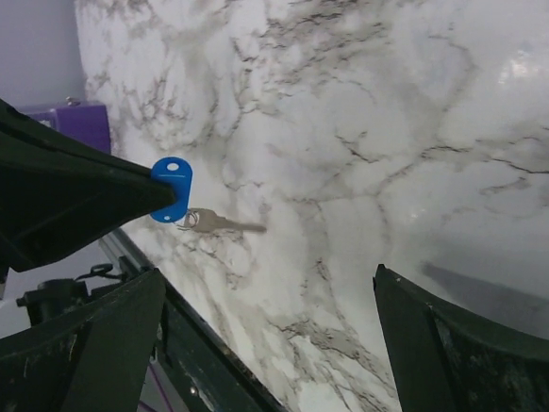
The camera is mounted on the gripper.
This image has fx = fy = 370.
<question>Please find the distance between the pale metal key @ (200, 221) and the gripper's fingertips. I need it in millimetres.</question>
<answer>198 millimetres</answer>
